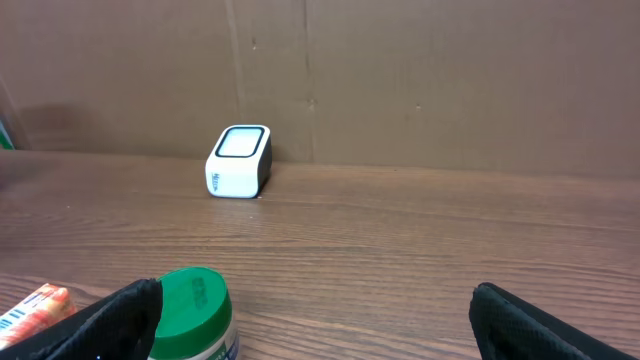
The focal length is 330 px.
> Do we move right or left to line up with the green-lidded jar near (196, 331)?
left
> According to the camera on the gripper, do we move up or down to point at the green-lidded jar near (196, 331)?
down
